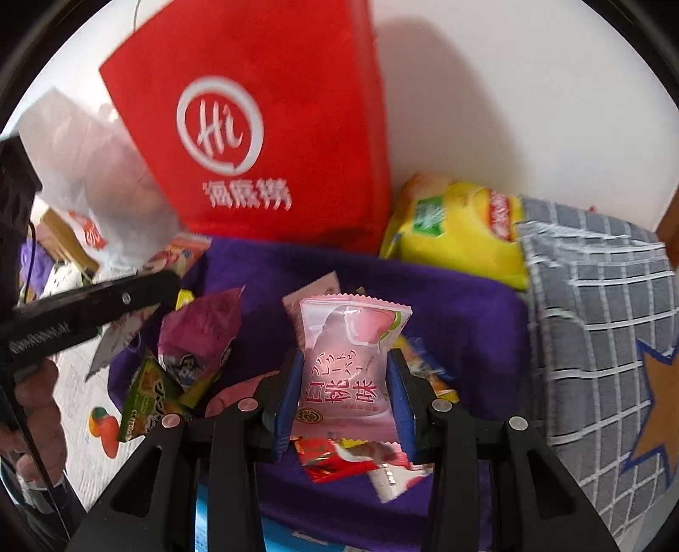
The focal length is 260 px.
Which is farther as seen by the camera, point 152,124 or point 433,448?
point 152,124

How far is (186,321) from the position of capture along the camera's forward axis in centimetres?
16.9

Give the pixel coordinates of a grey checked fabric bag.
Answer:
(603, 340)

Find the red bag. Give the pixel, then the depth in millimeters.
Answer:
(263, 128), 143 millimeters

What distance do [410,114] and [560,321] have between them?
23.2 cm

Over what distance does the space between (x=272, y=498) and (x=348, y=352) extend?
0.446 feet

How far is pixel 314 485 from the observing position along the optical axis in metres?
0.14

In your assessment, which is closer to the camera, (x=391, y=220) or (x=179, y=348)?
(x=179, y=348)

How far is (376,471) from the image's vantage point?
0.14 meters

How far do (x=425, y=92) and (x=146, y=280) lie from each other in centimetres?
27.7

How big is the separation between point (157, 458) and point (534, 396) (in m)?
0.21

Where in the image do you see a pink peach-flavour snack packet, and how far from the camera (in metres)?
[350,365], 0.100 metres

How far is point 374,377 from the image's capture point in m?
0.10

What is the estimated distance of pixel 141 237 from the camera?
25.1cm

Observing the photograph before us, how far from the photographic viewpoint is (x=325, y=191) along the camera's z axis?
7.00 inches

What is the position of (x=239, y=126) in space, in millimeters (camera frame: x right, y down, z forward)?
(-72, -112, 144)

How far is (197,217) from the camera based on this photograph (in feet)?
0.81

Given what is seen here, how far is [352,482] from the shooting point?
0.467ft

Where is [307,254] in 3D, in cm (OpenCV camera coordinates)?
(-3.3, -3.0, 22.8)

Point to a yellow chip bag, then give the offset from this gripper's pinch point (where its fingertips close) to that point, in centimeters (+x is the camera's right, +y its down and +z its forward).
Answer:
[458, 229], offset (9.8, -8.8, 7.9)
